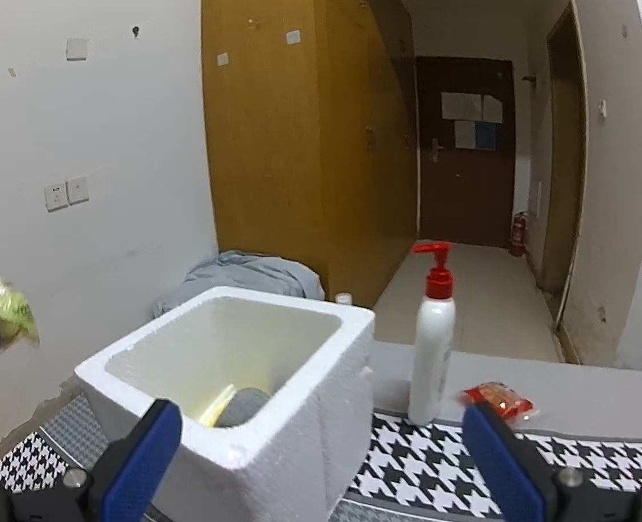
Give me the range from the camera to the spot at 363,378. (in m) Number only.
0.27
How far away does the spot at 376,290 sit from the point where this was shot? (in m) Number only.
2.38
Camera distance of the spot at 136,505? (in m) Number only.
0.06
